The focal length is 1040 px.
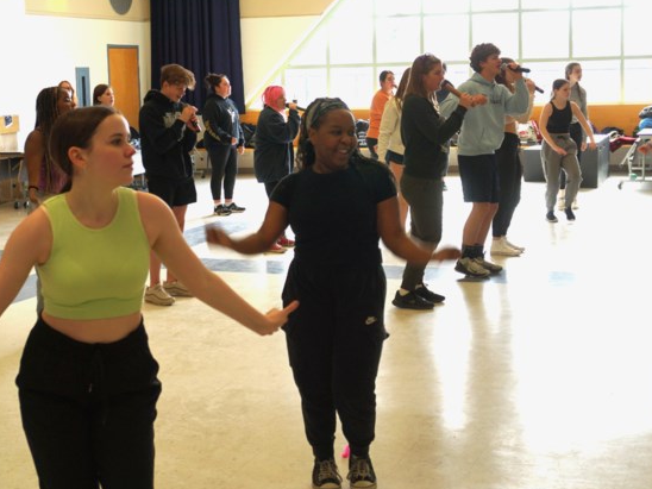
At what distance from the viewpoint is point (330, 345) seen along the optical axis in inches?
133

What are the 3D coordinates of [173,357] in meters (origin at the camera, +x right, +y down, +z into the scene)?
(-0.78, 0.57, 5.30)

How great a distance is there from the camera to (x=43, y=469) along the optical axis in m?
2.37

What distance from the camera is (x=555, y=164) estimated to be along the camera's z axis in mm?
9847

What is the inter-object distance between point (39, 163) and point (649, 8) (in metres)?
12.1

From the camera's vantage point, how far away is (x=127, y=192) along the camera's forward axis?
94.8 inches

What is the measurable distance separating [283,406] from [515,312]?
6.98ft

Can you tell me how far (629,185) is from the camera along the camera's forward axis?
13076mm

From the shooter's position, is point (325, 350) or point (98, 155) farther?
point (325, 350)

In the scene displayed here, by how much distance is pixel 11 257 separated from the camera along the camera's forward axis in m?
2.28

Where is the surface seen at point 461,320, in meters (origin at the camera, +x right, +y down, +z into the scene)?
(0.77, 0.43, 5.94)

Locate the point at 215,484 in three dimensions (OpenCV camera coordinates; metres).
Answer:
(-0.38, 0.83, 3.63)

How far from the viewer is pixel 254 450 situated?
3.96 meters

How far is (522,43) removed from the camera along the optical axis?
15.5m

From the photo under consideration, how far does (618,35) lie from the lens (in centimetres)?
1518

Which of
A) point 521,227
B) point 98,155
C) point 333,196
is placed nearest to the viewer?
point 98,155

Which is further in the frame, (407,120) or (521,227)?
(521,227)

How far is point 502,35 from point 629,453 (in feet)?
40.7

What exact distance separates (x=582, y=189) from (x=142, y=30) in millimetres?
7107

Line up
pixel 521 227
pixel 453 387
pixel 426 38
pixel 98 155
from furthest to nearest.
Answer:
1. pixel 426 38
2. pixel 521 227
3. pixel 453 387
4. pixel 98 155

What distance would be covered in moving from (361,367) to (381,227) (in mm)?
450

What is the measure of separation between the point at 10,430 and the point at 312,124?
1907 mm

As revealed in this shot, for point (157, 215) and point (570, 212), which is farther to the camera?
point (570, 212)
